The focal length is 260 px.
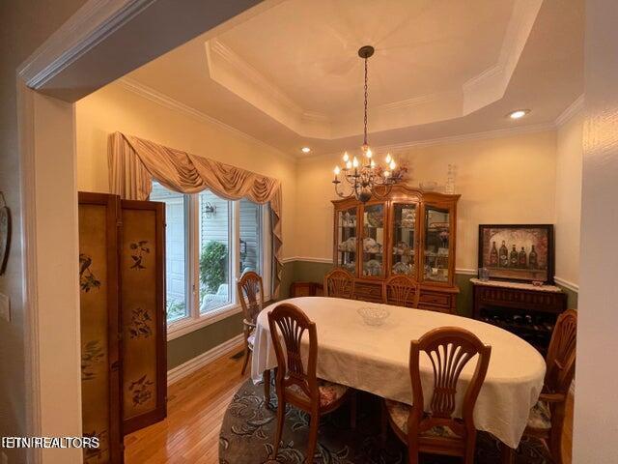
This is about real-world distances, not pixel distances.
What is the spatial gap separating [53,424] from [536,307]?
372cm

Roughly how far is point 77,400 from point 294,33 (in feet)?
8.43

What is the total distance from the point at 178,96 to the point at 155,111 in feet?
0.79

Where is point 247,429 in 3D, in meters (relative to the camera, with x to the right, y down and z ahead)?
(-0.45, 1.46, 1.95)

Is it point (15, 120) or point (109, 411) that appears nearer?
point (15, 120)

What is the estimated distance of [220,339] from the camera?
3088 mm

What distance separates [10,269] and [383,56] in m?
2.80

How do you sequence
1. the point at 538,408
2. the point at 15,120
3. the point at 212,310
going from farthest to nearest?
the point at 212,310, the point at 538,408, the point at 15,120

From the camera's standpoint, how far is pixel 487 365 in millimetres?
1217

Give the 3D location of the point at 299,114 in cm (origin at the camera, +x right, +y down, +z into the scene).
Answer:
(-11, -145, 328)

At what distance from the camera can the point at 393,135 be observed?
330cm

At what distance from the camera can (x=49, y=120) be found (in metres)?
1.13

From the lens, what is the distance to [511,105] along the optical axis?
2.47 metres

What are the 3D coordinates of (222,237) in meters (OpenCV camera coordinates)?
(-1.08, 0.07, 3.30)

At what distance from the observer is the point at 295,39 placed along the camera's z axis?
6.66 feet

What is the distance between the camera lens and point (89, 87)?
43.1 inches

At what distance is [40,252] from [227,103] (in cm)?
194

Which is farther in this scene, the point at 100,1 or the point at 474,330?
the point at 474,330

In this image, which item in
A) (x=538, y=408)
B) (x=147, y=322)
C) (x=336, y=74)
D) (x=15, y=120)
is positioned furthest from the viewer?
(x=336, y=74)

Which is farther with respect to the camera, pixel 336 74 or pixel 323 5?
pixel 336 74

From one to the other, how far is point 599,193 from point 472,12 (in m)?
2.10

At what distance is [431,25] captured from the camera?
74.5 inches

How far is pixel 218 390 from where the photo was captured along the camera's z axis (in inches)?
95.5
